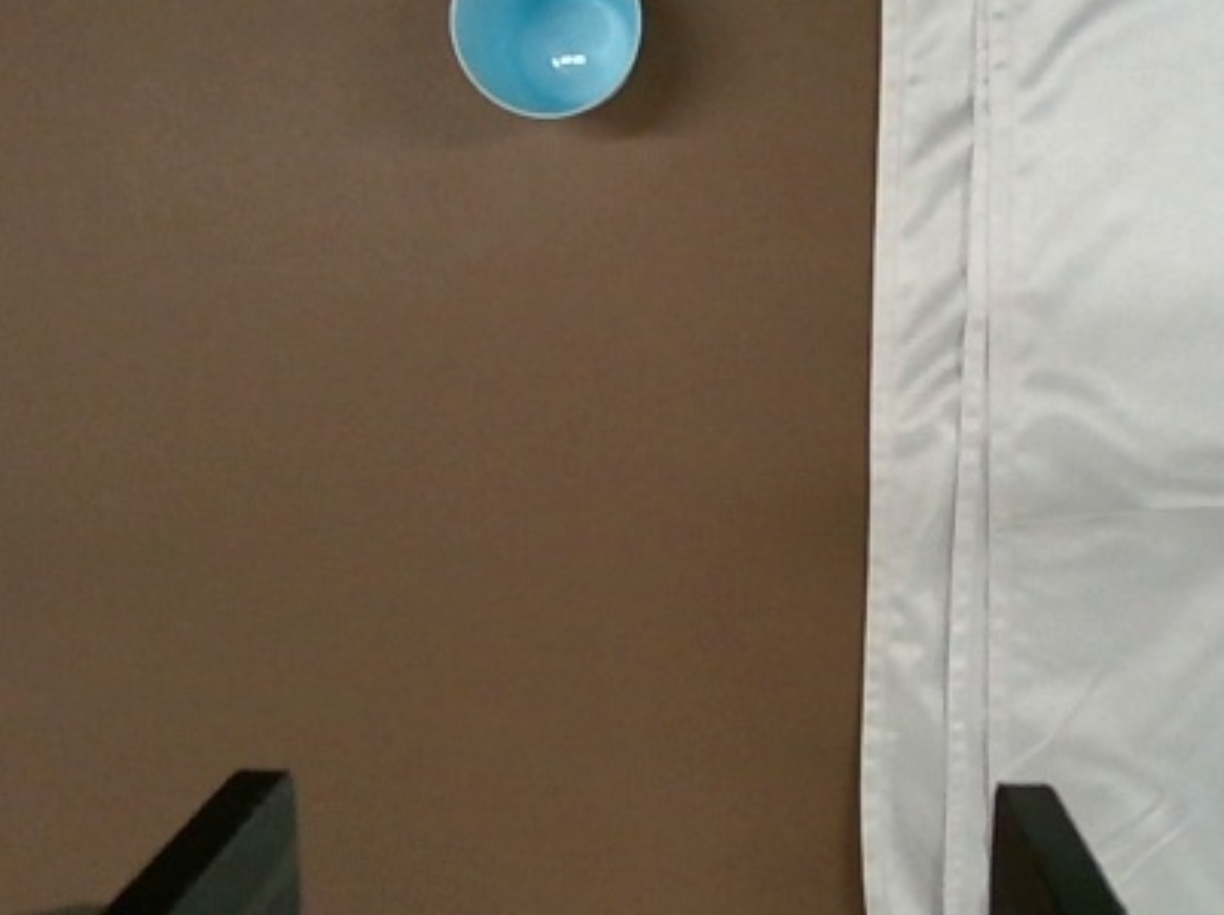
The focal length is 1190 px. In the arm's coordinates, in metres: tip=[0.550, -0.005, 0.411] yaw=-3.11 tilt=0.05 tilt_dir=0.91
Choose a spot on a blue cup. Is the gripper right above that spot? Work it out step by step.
Blue cup: pixel (544, 13)
Where the gripper would land: (725, 416)
Error right in the image ≈ -0.077 m
Error up in the image ≈ 0.188 m
Image right, in the arm's axes = (cos(yaw), sin(yaw)) = (cos(-3.11), sin(-3.11)) = (-1.000, -0.032)
Image up, in the arm's axes = (-sin(yaw), cos(yaw)) = (0.032, -1.000)
Move = error right * image right + error up * image up = -0.077 * (-1.000, -0.032) + 0.188 * (0.032, -1.000) = (0.083, -0.186) m
Target = tip + move = (0.550, -0.005) + (0.083, -0.186) = (0.633, -0.191) m
Distance to move = sqrt(0.083^2 + (-0.186)^2) = 0.204 m
Lined up (within 0.02 m)? 0.204 >= 0.02, so no
